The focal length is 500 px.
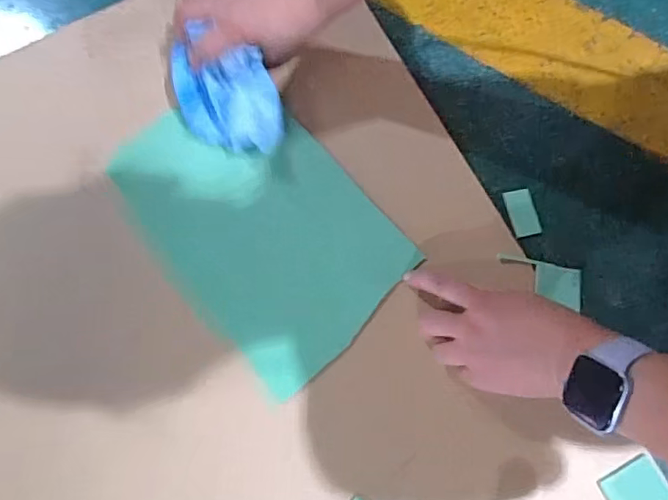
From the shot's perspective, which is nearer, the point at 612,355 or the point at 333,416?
the point at 612,355

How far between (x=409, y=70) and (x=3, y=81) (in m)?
0.38

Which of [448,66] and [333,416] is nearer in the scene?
[333,416]

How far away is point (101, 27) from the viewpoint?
484mm

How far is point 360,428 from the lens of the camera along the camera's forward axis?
417 millimetres

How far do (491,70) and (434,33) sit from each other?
69mm

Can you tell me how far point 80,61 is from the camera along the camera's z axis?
0.48 meters

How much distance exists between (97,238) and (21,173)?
8.9 cm

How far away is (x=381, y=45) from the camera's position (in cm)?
48.7

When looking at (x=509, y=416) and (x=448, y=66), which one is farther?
(x=448, y=66)

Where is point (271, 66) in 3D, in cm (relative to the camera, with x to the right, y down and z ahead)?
(-6.0, -17.6, 47.6)

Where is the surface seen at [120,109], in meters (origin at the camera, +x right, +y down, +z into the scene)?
(-0.202, -0.133, 0.471)

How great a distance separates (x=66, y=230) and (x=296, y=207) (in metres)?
0.21

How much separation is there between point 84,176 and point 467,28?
1.304 feet

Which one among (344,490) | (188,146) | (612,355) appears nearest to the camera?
(612,355)

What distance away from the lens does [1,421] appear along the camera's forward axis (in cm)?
41.2

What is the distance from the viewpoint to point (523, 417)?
0.42 m

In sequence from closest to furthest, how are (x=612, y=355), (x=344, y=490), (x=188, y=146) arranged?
(x=612, y=355) < (x=344, y=490) < (x=188, y=146)

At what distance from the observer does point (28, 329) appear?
1.430ft

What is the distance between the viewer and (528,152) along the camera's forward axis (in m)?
0.47

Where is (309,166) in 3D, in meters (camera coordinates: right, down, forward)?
(-0.023, -0.078, 0.459)

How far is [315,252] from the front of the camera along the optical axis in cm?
44.0

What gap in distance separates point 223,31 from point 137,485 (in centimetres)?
38.2
